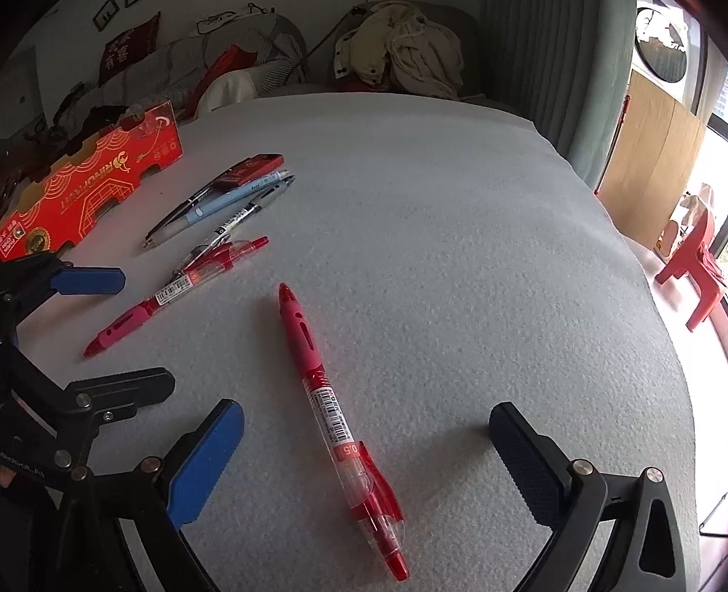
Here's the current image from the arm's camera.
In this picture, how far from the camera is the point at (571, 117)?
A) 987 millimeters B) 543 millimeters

B

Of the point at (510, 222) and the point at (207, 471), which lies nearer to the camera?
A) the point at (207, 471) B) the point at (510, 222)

A

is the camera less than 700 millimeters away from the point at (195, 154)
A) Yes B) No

A

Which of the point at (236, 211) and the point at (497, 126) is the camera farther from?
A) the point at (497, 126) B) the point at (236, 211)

A

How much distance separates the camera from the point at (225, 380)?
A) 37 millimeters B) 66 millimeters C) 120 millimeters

C

